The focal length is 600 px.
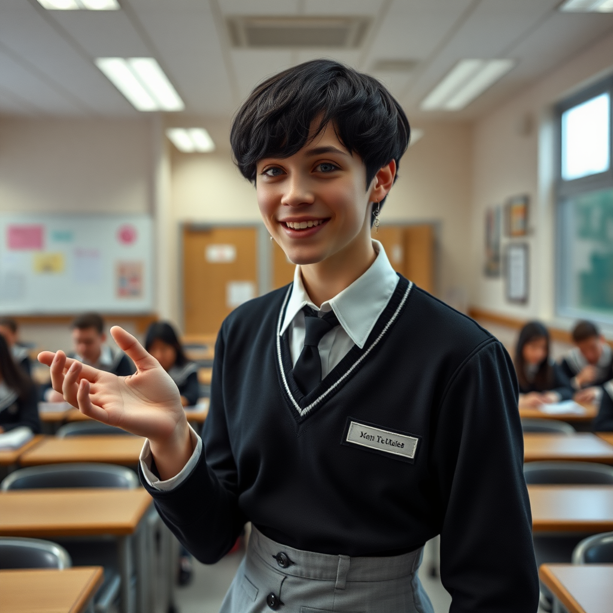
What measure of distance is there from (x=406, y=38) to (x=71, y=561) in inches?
153

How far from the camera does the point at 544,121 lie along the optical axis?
5367 millimetres

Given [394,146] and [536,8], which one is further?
[536,8]

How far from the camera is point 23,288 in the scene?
266 inches

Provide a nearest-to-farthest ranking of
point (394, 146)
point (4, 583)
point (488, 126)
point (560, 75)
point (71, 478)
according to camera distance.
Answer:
point (394, 146) → point (4, 583) → point (71, 478) → point (560, 75) → point (488, 126)

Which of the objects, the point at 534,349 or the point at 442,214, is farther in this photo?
the point at 442,214

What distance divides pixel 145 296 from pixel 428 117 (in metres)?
3.81

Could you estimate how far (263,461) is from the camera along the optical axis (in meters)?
0.95

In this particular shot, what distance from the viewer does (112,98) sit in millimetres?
5875

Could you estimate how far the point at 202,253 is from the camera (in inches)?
288

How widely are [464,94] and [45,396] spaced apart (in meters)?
4.58

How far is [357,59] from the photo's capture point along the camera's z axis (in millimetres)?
4777

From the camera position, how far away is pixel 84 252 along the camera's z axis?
6816 mm

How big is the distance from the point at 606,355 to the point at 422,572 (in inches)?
81.9

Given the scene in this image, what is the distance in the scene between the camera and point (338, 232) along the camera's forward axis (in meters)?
0.89

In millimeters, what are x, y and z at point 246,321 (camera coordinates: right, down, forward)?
(-110, 27, 1112)

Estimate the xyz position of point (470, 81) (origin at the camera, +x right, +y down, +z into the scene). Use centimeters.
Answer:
(147, -202, 541)

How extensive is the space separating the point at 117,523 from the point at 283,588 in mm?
1196

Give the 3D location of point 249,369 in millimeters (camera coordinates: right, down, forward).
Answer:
(-97, 108, 1037)

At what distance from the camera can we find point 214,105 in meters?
6.12

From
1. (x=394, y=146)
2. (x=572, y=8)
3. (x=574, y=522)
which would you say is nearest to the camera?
(x=394, y=146)

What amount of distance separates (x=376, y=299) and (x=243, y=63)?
4.42 metres

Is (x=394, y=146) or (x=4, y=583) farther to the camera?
(x=4, y=583)
